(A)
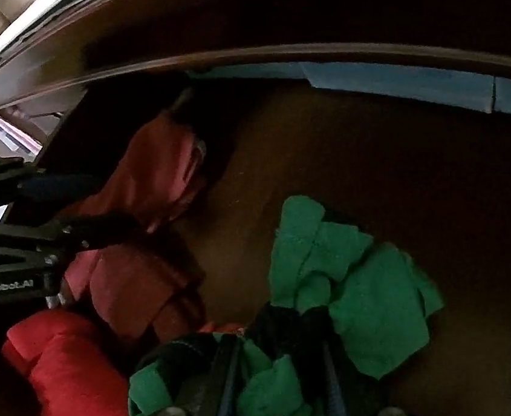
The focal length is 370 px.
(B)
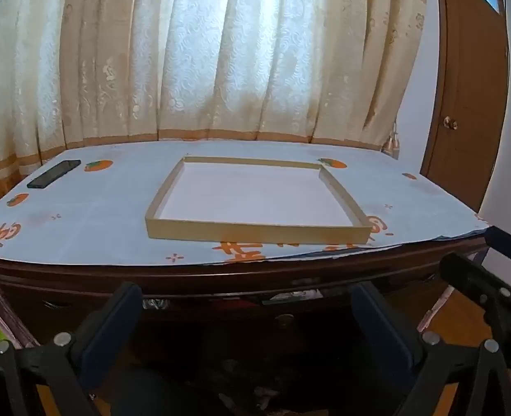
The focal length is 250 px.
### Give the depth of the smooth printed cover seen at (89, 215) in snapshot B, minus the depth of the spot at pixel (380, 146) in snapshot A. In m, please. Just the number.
0.100

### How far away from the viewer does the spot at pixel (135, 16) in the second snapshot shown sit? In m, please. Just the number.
0.481

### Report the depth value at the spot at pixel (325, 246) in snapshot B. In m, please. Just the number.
0.312

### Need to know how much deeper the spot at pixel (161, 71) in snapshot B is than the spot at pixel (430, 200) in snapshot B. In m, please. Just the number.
0.114

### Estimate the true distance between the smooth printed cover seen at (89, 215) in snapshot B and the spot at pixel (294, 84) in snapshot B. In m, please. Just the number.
0.653

